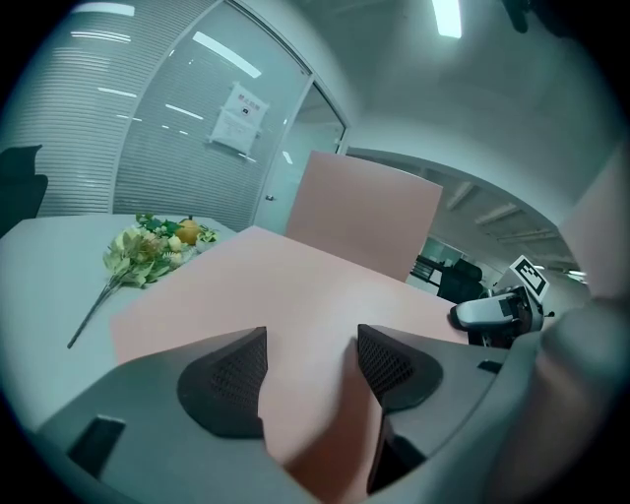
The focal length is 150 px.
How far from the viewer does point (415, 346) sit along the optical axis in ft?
0.17

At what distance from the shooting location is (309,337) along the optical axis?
0.10 meters

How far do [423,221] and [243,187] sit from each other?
1.30 meters

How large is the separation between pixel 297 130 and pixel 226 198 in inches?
49.02

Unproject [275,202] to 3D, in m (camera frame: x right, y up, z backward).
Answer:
(-0.591, 0.814, -2.215)

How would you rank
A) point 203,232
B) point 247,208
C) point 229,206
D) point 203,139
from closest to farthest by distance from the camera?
point 203,232 → point 203,139 → point 229,206 → point 247,208

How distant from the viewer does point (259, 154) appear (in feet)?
3.53

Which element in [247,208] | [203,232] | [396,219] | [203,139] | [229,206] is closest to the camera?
[396,219]

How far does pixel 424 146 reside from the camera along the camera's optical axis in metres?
1.38

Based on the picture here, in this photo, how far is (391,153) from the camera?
5.341 feet

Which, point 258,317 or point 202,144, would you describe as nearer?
point 258,317

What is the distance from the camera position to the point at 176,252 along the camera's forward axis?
27.0 cm

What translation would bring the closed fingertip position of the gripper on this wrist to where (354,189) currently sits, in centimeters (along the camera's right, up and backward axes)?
(6.1, 16.1, -12.1)

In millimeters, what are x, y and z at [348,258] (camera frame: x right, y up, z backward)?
(61, -7, -248)

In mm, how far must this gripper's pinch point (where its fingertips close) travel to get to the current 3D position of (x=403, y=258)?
179

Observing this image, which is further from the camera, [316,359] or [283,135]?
[283,135]

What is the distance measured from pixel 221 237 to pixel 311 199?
498 mm

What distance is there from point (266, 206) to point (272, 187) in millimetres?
313

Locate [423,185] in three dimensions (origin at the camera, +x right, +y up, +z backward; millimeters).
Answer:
(174, 108, -190)

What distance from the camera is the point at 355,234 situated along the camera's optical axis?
0.787 feet

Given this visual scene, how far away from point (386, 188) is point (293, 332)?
0.24m

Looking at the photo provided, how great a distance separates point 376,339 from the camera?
7.2 centimetres

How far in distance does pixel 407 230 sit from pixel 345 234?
0.10 m

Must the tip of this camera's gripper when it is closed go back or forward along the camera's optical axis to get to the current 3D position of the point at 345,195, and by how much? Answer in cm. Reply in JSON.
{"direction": "forward", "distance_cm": 12.8}

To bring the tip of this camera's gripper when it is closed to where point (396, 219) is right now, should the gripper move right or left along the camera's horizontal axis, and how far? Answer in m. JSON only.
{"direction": "right", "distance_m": 0.123}

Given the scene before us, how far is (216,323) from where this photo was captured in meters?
0.09

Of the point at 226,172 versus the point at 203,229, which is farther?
the point at 226,172
